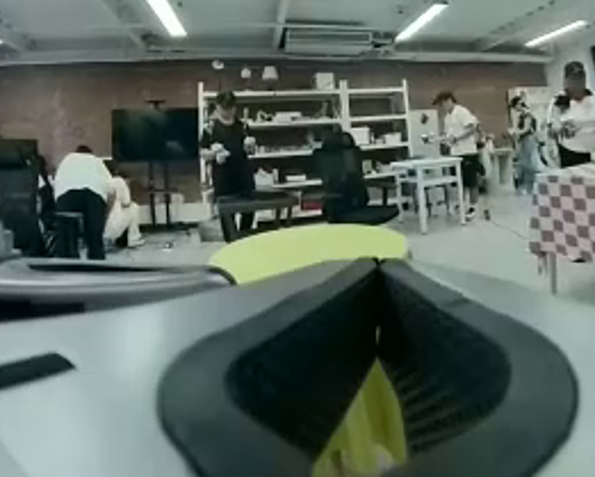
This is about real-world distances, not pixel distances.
The straight-line distance between the point at column 201, row 62 and the point at column 258, row 268 is 14.9 feet.
From the viewpoint of this photo, the point at column 261, row 30 is 14.0 feet away.
Comparing the point at column 258, row 268 and the point at column 201, row 62, the smaller distance from the camera belongs to the point at column 258, row 268.
In camera coordinates, the point at column 331, row 142 has a depth of 10.3 feet.
